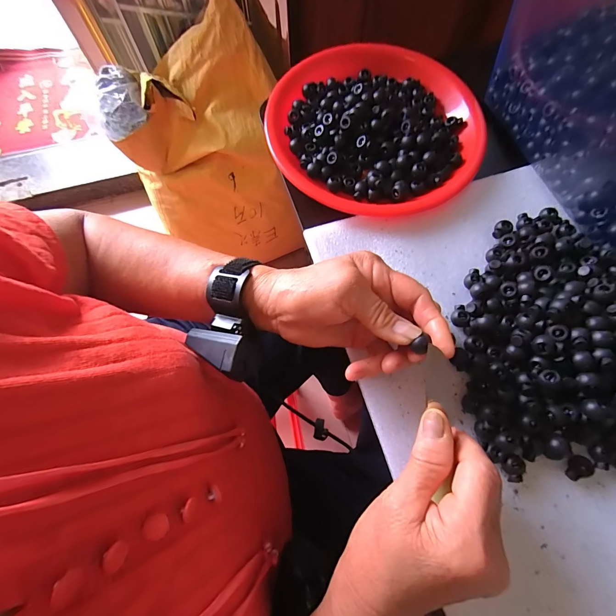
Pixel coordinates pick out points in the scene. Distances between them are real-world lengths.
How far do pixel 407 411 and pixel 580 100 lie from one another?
0.322 m

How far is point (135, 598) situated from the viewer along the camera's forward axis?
0.153 m

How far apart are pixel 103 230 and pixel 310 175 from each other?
207 mm

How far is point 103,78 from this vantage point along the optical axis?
2.216 feet

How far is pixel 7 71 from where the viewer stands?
4.435 ft

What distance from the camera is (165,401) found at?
0.662ft

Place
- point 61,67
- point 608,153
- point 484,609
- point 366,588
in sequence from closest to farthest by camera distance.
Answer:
point 366,588 < point 484,609 < point 608,153 < point 61,67

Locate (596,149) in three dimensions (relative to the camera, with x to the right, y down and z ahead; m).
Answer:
(0.254, -0.139, 0.285)

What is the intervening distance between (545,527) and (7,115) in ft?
6.545

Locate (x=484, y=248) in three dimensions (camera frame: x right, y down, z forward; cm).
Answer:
(17.0, -5.7, 31.3)

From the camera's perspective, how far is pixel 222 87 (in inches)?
27.71

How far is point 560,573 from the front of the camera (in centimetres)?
23.2

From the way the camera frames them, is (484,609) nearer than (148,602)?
No

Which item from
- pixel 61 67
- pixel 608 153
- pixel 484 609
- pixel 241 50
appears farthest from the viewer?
pixel 61 67

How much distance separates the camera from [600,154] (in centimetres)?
28.5

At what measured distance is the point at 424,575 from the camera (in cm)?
17.1

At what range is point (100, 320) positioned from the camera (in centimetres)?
21.7

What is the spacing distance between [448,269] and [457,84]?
0.223m

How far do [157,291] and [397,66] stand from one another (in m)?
0.367

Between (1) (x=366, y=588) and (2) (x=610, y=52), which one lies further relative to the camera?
(2) (x=610, y=52)

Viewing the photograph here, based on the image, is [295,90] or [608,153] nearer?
[608,153]

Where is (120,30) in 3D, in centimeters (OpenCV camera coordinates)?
(-41.5, -61.6, 71.9)

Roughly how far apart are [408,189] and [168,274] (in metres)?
0.249
